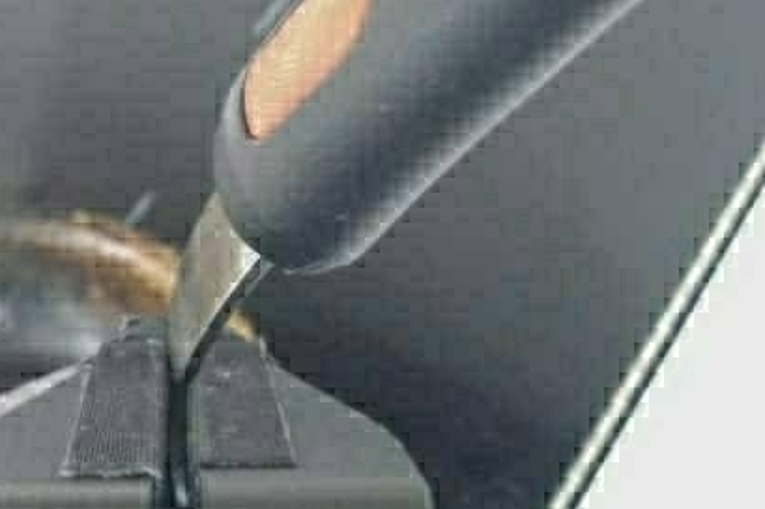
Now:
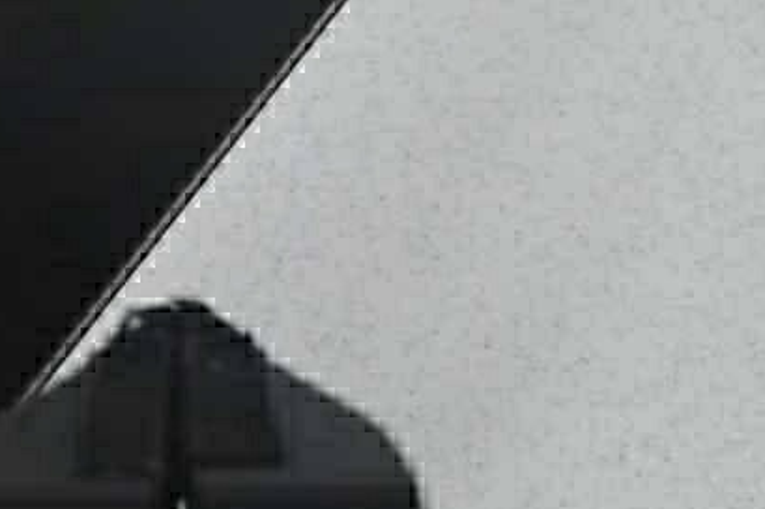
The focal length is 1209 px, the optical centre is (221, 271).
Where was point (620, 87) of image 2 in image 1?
out of view
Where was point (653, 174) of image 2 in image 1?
out of view
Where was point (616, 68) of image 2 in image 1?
out of view
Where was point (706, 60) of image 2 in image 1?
out of view
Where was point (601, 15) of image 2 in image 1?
out of view
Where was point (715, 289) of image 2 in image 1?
out of view
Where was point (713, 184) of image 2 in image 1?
out of view
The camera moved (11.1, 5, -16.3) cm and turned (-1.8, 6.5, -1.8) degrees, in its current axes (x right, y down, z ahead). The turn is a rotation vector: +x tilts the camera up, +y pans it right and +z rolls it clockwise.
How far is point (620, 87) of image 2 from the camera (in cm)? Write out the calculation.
Match in image 1: out of view, so can't triangulate
Depth by eye ≈ 50.1 cm
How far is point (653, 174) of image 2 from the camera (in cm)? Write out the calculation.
Match in image 1: out of view, so can't triangulate
Depth by eye ≈ 47.9 cm
